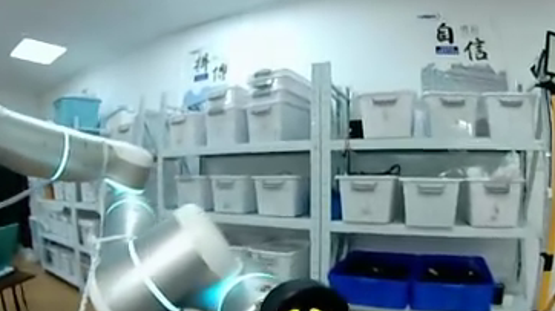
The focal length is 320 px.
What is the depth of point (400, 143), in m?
1.497
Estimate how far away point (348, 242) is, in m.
2.178
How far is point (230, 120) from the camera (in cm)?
187.0
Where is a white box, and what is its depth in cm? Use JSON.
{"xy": [367, 193], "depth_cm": 153.4}
